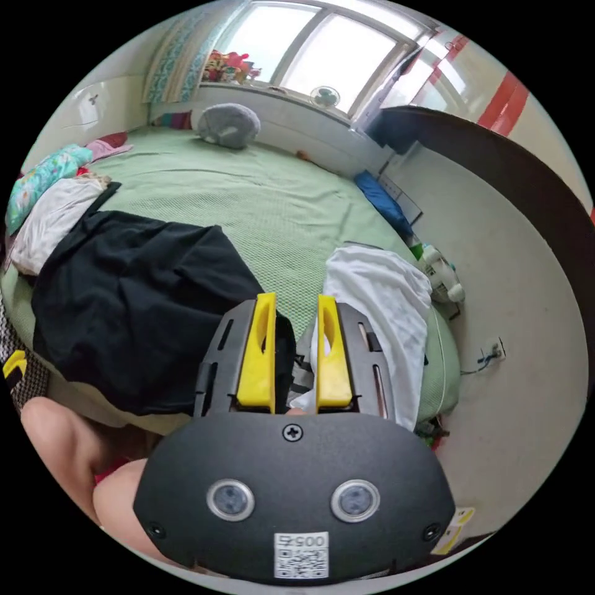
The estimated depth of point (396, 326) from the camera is 27 centimeters.
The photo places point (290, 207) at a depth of 48 centimeters.
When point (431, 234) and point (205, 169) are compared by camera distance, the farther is point (431, 234).
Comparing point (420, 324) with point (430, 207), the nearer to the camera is point (420, 324).
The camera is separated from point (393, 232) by 77 centimeters.
